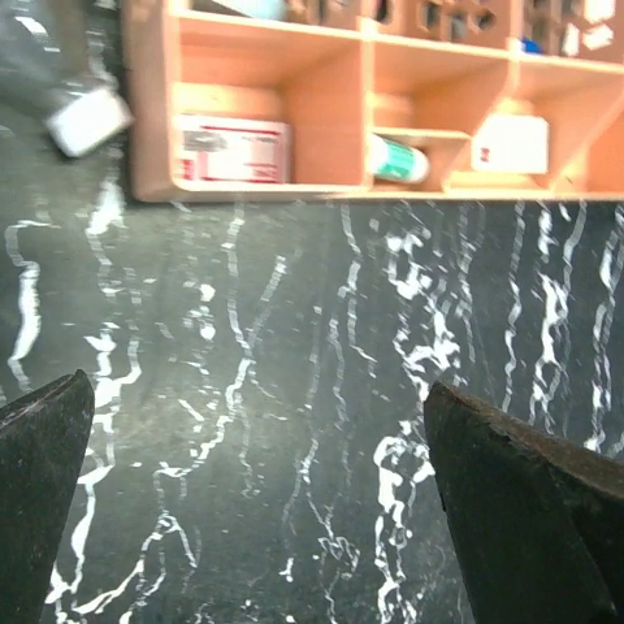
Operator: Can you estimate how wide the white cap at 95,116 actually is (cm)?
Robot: 2 centimetres.
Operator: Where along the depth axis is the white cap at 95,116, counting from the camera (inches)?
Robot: 9 inches.
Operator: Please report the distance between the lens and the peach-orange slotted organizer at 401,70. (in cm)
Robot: 27 centimetres.
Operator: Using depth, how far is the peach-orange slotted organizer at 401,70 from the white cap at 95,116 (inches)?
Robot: 6 inches.
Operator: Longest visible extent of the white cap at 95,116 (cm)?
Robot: 3 centimetres.
